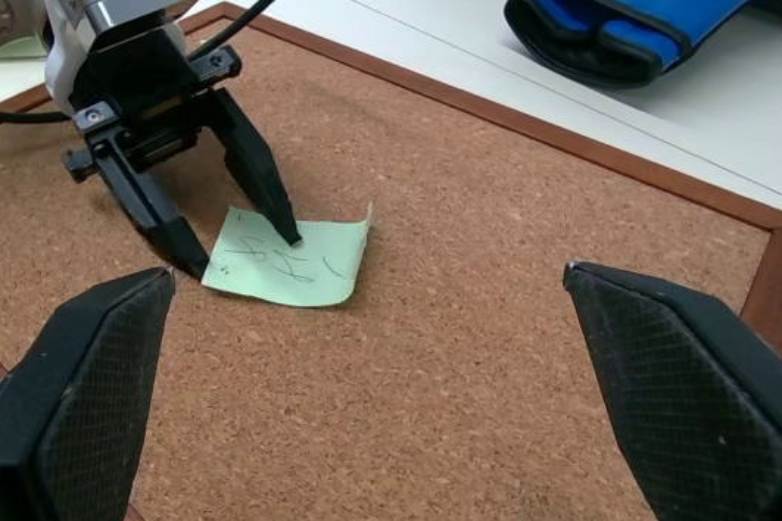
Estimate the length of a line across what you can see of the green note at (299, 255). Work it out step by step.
Actual size ~ 6.6 cm
Edges: (209, 255), (363, 255)
Size in the image = 363 - 209 = 154 px
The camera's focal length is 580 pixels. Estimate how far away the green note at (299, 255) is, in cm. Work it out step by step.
Distance = focal length * actual size / size in the image = 580 * 6.6 / 154 = 24.9 cm
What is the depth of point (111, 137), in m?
0.25
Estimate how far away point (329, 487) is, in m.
0.18
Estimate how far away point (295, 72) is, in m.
0.37
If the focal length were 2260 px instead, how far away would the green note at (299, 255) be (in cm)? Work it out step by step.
Distance = focal length * actual size / size in the image = 2260 * 6.6 / 154 = 96.9 cm
